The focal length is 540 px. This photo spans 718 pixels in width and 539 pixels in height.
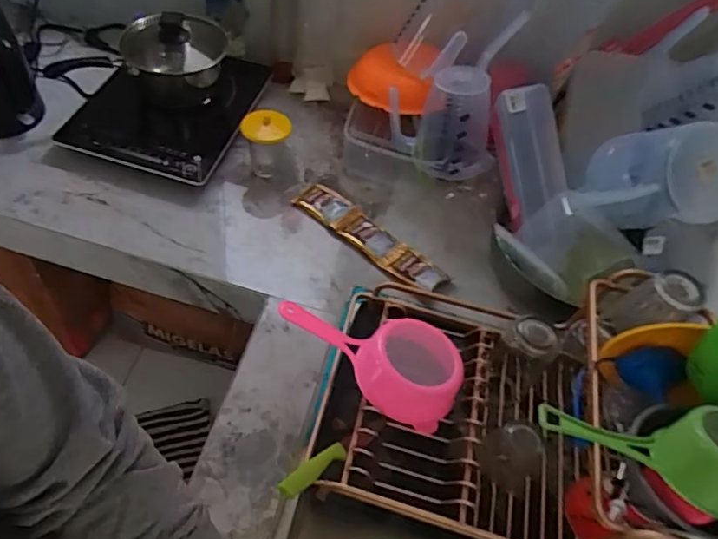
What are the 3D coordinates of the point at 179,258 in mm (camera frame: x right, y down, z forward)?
(-285, -18, 831)

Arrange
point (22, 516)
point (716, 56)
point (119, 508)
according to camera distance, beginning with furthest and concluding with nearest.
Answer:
point (716, 56)
point (119, 508)
point (22, 516)

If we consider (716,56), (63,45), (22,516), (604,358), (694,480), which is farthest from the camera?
(63,45)

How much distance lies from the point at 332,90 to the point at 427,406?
0.771 meters

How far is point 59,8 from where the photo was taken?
1267 millimetres

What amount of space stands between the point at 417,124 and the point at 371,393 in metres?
0.512

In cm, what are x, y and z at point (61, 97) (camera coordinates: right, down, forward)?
(-60.0, -34.6, 103.1)

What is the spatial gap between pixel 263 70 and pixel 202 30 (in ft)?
0.522

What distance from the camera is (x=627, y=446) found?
0.496m

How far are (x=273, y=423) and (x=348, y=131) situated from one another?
1.775ft

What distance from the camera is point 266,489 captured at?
25.50 inches

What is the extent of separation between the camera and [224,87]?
1086mm

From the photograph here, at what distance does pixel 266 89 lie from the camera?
1.117 metres

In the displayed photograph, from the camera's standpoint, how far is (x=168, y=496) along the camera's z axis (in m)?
0.383

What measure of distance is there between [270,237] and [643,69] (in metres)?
0.624

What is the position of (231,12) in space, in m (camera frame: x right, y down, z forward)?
(-0.262, -0.523, 1.088)

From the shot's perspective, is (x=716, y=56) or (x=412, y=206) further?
(x=412, y=206)

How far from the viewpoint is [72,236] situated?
82.8 centimetres

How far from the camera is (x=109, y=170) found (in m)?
0.900

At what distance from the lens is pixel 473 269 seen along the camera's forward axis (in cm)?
91.6

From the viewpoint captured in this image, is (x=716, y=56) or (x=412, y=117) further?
(x=412, y=117)

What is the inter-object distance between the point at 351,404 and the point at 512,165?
464mm

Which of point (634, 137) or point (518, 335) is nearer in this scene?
point (518, 335)
